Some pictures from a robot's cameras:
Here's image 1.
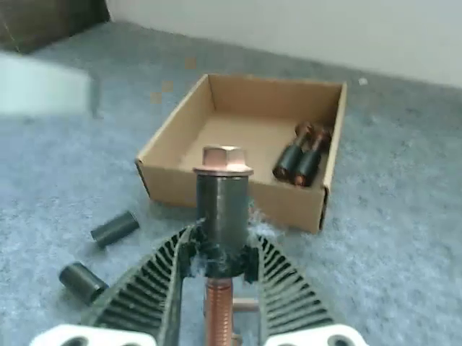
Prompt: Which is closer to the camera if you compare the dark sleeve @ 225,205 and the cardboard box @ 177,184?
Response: dark sleeve

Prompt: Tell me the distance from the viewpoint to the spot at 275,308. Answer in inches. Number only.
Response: 3.4

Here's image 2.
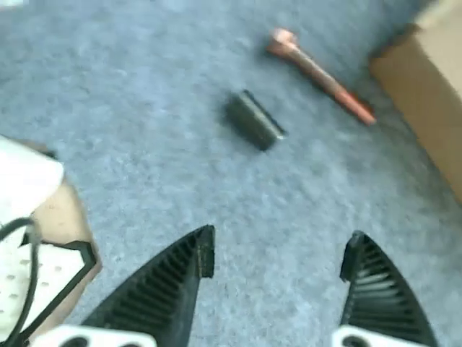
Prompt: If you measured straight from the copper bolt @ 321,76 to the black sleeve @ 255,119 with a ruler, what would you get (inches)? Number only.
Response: 1.8

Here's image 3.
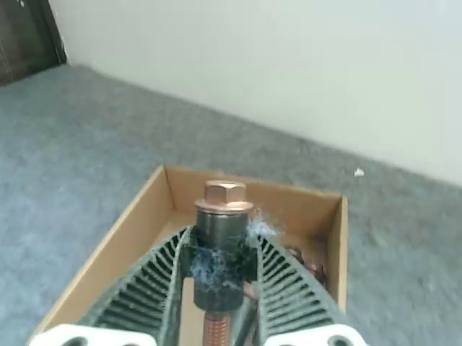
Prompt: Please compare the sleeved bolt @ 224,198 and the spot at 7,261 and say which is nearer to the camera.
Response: sleeved bolt @ 224,198

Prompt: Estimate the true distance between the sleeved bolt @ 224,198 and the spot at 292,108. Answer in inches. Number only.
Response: 11.7

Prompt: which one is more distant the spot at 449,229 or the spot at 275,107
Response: spot at 275,107

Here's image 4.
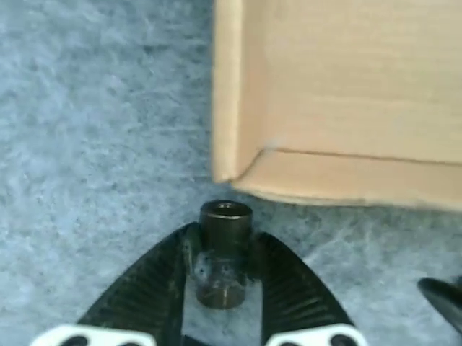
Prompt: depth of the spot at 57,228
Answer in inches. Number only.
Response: 4.6

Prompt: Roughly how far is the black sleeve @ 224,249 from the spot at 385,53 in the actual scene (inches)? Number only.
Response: 2.9

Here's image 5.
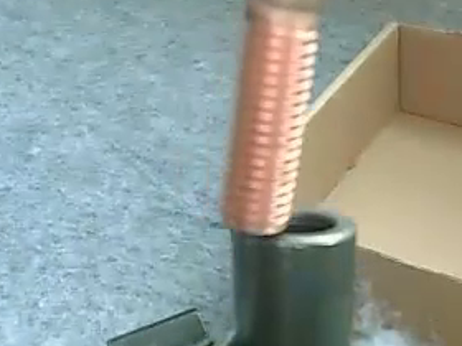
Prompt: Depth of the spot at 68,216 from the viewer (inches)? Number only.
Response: 13.9

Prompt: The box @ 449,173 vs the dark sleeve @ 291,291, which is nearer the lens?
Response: dark sleeve

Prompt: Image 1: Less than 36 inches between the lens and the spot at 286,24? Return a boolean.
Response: true

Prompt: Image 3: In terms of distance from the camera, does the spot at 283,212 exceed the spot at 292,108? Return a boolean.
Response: false

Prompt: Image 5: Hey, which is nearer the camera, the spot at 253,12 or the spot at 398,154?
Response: spot at 253,12

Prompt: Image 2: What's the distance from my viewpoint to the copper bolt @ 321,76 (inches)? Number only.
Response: 7.4

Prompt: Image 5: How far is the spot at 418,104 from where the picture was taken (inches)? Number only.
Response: 14.9

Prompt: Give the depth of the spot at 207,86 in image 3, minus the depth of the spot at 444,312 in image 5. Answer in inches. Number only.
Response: 8.0

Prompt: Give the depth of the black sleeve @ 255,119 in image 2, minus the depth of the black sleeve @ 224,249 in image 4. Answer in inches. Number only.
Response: 3.2

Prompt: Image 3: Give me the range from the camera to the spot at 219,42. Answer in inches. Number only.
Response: 15.6

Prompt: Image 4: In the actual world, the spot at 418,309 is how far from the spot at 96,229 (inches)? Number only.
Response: 4.5

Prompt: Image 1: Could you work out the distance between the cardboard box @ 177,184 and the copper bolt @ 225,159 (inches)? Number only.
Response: 6.4

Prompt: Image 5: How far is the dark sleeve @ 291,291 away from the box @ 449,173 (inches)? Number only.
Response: 10.2

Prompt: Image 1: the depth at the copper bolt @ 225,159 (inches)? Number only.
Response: 4.2

